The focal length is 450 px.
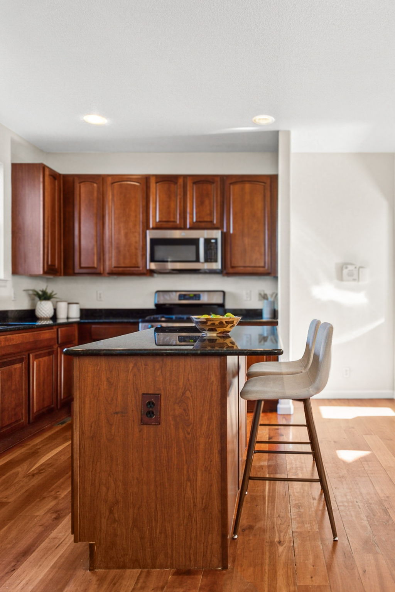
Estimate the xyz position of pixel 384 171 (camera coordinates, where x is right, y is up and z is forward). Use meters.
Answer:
(1.95, 1.30, 4.70)

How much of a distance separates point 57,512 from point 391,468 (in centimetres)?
192

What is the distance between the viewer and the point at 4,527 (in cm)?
202

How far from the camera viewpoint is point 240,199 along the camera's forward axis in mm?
4512

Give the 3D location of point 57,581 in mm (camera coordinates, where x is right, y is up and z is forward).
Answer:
(-508, -1033, 1632)

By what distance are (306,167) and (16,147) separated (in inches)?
114

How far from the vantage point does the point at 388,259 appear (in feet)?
15.4

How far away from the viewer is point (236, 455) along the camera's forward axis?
88.1 inches

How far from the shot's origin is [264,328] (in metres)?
3.07

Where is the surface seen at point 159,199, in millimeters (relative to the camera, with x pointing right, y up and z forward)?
(-385, 975, 4566)

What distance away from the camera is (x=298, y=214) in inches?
187

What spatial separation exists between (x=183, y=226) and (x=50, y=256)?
4.36 ft

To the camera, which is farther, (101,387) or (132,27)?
(132,27)

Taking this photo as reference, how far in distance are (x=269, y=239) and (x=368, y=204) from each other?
3.81 feet

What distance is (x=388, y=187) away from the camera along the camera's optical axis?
470cm

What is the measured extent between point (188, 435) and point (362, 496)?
1.21m

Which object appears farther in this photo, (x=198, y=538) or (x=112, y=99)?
(x=112, y=99)

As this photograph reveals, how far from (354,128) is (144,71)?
198 centimetres

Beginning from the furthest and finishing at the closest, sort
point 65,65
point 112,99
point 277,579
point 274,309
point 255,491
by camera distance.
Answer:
point 274,309, point 112,99, point 65,65, point 255,491, point 277,579

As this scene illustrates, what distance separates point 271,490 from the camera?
2.43 meters

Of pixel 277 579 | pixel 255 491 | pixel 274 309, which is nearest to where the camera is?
pixel 277 579

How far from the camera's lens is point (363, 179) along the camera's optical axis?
4.71 metres

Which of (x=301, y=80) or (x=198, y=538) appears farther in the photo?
(x=301, y=80)
